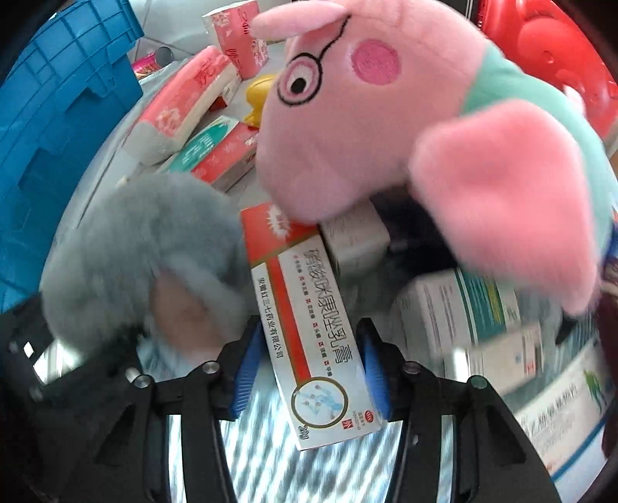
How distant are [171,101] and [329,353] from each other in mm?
209

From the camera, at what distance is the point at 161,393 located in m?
0.061

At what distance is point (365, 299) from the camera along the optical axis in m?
0.132

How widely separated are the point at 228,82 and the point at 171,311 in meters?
0.212

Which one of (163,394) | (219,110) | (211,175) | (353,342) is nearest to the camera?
(163,394)

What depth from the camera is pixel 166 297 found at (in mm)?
117

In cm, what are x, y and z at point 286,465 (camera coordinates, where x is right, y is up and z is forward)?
(-1.3, -12.5, 10.6)

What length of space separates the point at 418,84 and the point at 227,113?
22.8 cm

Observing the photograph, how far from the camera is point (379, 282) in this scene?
13.3cm

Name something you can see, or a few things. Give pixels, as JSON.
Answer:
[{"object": "green shirt", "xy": [523, 86]}, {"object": "red case", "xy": [548, 58]}]

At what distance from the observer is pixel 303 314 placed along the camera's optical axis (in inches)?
4.23

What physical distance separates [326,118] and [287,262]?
69 mm

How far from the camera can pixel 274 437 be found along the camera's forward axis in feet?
0.373

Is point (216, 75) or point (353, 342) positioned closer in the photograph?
point (353, 342)

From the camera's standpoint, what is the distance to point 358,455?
0.104 meters

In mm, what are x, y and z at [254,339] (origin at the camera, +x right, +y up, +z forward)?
(-24, -35, 101)

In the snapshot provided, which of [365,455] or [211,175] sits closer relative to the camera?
[365,455]

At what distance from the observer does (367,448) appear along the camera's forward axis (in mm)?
105
